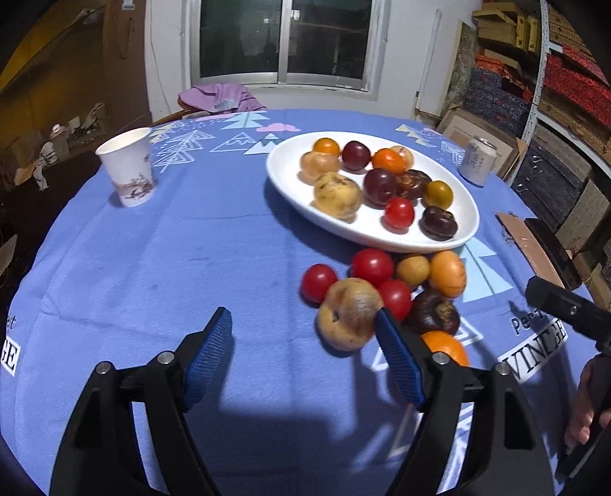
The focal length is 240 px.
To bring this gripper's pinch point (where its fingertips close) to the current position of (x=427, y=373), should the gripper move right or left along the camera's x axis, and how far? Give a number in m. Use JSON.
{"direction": "right", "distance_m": 0.044}

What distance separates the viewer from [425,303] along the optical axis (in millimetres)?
148

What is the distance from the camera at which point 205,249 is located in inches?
7.64

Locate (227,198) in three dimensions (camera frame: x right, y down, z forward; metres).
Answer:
(-0.083, -0.059, 0.248)

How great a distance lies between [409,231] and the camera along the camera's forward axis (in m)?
0.218

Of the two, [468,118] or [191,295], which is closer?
[191,295]

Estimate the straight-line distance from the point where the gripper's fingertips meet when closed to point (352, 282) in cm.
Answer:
3.4

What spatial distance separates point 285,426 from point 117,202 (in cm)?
31.5

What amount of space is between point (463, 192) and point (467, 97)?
62.79 inches

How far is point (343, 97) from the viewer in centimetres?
118.7

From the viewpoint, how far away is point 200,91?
0.840 meters

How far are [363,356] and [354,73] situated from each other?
1.622m

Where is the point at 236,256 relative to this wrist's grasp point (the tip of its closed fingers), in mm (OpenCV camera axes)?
(-54, -30, 60)

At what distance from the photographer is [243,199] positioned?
0.249 meters

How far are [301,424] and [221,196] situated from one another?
0.767ft

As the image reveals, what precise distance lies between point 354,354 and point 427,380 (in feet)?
0.266

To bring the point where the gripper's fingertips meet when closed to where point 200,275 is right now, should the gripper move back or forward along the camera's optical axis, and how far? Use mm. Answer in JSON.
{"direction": "forward", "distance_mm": 44}

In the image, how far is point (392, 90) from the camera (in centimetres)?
115.5

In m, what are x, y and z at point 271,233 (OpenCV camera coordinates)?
(-0.028, -0.017, 0.213)

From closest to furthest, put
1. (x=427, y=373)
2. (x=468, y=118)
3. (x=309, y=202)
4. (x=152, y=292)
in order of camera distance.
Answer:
(x=427, y=373)
(x=152, y=292)
(x=309, y=202)
(x=468, y=118)

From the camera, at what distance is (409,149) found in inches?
12.58

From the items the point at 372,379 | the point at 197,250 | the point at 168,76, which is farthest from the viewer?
the point at 168,76

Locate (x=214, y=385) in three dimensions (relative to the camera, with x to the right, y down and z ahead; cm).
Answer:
(-5.3, 8.1, 11.8)

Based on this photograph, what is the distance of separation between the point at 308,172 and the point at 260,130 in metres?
0.247

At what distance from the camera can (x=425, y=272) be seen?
0.541 ft

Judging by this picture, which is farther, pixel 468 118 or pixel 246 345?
pixel 468 118

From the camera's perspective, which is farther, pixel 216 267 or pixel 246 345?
pixel 216 267
